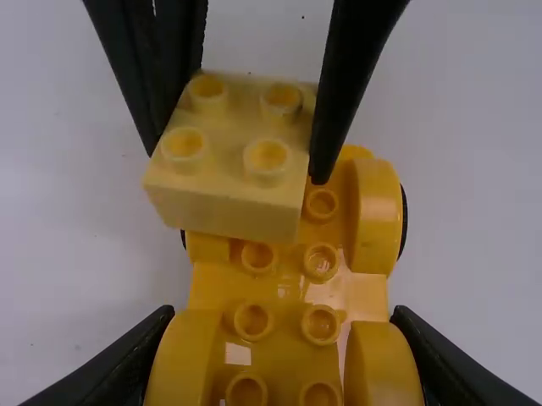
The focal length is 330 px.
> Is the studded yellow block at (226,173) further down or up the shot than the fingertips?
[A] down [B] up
[B] up
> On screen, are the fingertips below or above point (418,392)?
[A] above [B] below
[A] above
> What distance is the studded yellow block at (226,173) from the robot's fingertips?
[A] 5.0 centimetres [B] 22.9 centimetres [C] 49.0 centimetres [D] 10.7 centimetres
[A] 5.0 centimetres
